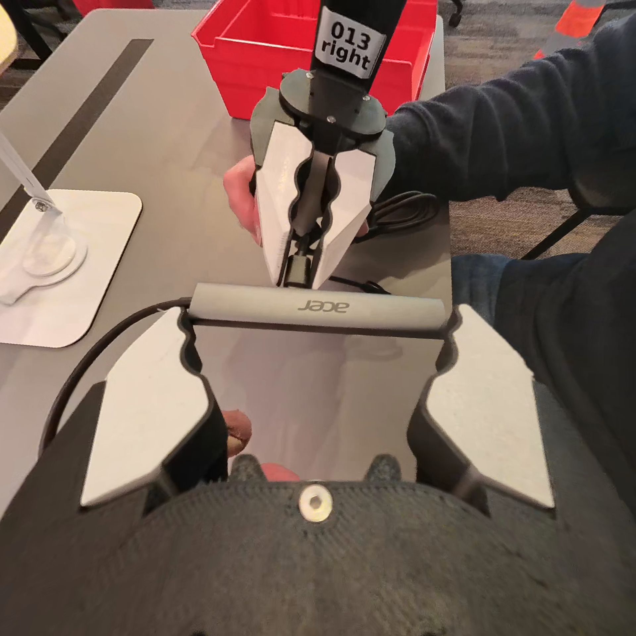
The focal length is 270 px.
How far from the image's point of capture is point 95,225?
1.175ft

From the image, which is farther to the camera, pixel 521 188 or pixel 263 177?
pixel 521 188

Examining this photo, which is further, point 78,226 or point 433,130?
point 78,226

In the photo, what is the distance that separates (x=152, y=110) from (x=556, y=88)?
1.834 ft

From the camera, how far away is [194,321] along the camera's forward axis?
12.1 centimetres

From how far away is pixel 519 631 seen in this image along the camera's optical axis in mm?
36

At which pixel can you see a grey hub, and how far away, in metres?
[318, 306], 0.122 metres

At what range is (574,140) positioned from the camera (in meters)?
0.271

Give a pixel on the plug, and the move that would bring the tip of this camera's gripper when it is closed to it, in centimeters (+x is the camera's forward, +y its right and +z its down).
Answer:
(297, 272), offset (-0.5, -1.1, -1.3)

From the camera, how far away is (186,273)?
1.080 ft

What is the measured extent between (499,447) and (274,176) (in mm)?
151

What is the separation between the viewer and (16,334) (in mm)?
303

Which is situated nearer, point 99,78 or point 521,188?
point 99,78

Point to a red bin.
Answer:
(306, 50)

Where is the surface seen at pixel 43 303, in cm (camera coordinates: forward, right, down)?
(31.6, -32.5, -1.7)

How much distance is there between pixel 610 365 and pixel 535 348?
6.0 centimetres

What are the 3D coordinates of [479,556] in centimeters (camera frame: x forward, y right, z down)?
(4.3, 2.6, 3.8)

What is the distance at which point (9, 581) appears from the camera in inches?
1.71

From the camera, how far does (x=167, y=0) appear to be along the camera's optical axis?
2080 millimetres

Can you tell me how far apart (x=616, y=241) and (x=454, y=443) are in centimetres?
30.4
